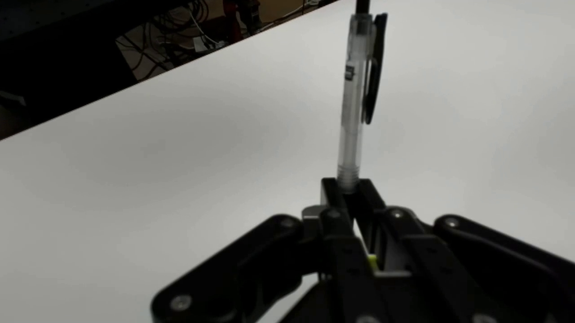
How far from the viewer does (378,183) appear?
33.0cm

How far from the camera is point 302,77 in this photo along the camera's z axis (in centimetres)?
39.5

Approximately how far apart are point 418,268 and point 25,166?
392 millimetres

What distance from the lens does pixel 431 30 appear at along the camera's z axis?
1.427 feet

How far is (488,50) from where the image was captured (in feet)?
1.372

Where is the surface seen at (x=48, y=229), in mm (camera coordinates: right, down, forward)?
(-223, 61, 306)

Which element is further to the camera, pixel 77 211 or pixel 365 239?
pixel 77 211

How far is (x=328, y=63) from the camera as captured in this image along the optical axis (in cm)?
40.6

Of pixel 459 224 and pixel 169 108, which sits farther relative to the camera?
pixel 169 108

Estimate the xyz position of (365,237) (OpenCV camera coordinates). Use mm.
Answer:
(34, 33, 147)

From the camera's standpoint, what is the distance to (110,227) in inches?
12.10

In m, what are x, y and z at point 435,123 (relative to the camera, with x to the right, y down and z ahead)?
(0.161, -0.044, 0.364)

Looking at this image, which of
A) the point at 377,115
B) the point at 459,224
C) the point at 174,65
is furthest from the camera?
the point at 174,65

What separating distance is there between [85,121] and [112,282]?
184 millimetres

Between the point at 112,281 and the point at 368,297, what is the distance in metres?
0.279

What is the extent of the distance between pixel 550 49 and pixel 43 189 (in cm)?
60.7

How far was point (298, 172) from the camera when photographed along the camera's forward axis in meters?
0.335

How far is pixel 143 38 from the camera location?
122.1cm

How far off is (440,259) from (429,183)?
255 mm

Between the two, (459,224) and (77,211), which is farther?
(77,211)

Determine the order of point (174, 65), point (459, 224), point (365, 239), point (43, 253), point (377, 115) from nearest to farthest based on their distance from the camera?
point (459, 224) < point (365, 239) < point (43, 253) < point (377, 115) < point (174, 65)

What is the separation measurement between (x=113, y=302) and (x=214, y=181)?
13.3cm

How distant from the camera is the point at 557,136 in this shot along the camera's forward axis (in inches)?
14.06
